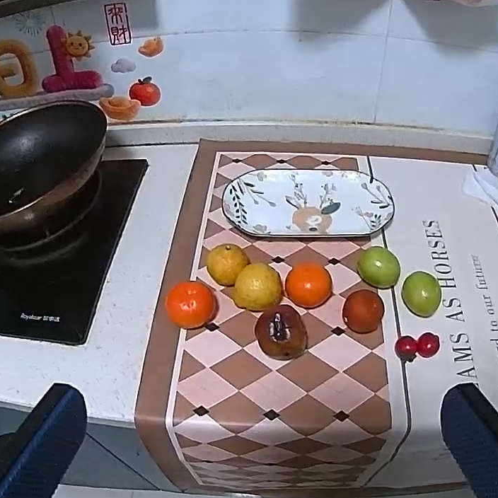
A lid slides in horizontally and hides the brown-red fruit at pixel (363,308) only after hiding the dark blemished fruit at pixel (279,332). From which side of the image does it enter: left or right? left
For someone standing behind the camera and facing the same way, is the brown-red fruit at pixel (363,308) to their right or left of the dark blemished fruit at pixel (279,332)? right
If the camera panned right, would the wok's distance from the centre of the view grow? yes
